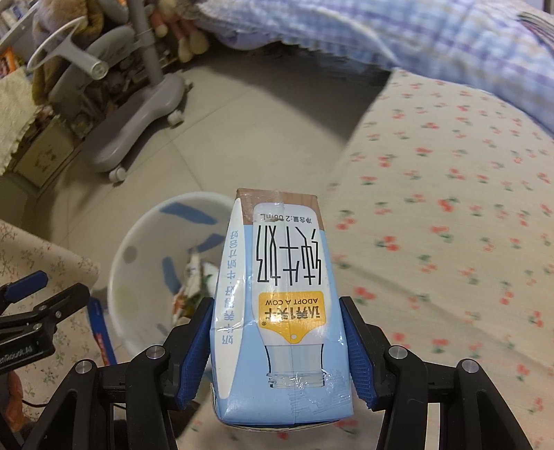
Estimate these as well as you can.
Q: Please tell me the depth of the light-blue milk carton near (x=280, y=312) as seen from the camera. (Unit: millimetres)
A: Around 82 millimetres
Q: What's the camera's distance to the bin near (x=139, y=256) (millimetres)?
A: Around 280 millimetres
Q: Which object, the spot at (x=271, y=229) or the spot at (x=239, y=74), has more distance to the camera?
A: The spot at (x=239, y=74)
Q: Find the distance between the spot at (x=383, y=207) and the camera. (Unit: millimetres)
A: Around 202 millimetres
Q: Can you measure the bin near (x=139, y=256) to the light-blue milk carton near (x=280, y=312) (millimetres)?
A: Around 260 millimetres
